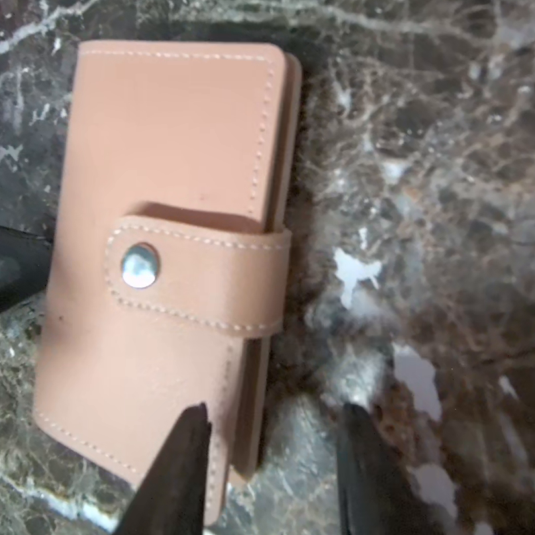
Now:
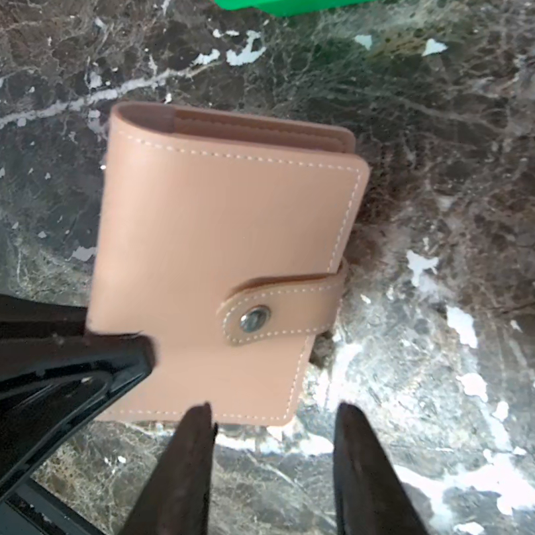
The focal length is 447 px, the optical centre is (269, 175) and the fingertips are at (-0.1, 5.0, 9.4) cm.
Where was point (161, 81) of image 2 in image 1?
[51, 23]
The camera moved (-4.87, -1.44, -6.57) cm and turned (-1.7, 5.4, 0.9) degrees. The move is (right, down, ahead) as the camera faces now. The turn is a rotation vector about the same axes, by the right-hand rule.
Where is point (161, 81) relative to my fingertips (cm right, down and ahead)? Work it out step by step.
Same point in image 1: (51, 23)
Lens distortion: small
Corrected for the turn = (51, 23) rotated by (1.7, -5.4, -0.9) degrees = (-9, 3)
Parallax in x = -9 - 161 = -170 px
Pixels from centre = -9 - 269 = -278 px
Depth = (focal length * move right - pixels from centre * move ahead) / parallax = (447 * (-4.87) - (-278) * (-6.57)) / (-170) = (-2176.89 - 1826.46) / (-170) = -4003.35 / (-170) = 23.5 cm
Right of the camera ≈ -5.7 cm
Down from the camera ≈ -4.7 cm
Offset = (right, down, depth) - fingertips = (-5.7, -4.7, 23.5) - (-0.1, 5.0, 9.4) = (-5.6, -9.7, 14.1) cm
Would the fingertips close on that exact spot? no
